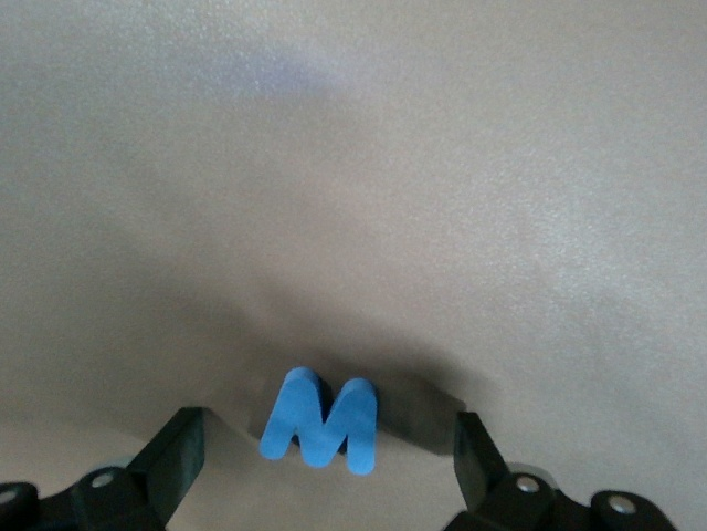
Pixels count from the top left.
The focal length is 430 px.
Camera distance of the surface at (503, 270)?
About 0.134 meters.

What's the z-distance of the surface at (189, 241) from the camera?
About 0.131 meters.

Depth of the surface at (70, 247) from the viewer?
About 0.131 meters.

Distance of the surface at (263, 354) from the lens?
About 0.140 meters.

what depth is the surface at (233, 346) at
About 0.139 meters.

